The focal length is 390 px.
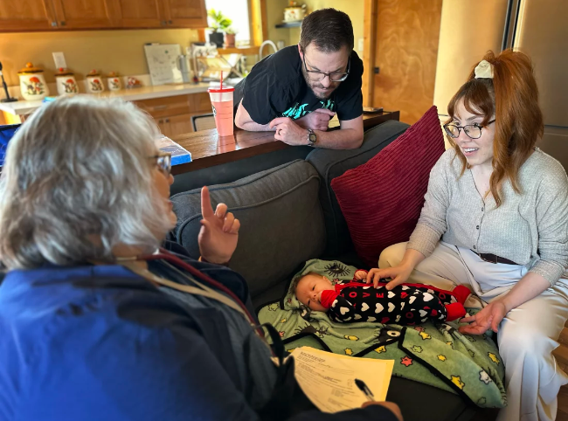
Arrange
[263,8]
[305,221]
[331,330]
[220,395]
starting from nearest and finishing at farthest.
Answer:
[220,395], [331,330], [305,221], [263,8]

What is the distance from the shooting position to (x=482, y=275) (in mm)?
1467

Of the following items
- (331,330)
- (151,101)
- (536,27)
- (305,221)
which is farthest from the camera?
(151,101)

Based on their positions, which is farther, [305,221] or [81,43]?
[81,43]

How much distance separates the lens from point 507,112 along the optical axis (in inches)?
48.5

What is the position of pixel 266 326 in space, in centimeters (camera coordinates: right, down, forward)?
(-4, 24, 82)

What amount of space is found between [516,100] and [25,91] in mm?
3723

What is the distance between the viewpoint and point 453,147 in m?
1.53

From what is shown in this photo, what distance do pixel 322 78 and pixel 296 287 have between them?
893 mm

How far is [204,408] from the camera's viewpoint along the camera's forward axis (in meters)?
0.58

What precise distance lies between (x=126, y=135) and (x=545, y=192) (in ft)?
4.16

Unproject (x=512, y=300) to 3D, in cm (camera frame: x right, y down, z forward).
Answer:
(74, 29, 127)

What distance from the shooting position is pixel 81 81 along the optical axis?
378 centimetres

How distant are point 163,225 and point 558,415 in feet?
5.52

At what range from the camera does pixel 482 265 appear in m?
1.48

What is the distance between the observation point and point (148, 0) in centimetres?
363

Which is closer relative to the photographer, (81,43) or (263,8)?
(81,43)

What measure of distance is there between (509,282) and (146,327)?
4.29 feet

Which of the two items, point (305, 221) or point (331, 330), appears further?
point (305, 221)

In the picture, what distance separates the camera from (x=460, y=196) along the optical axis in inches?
58.3

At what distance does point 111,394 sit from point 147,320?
107 millimetres

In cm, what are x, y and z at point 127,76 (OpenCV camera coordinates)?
(-160, -136, 400)

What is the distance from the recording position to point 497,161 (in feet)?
4.26
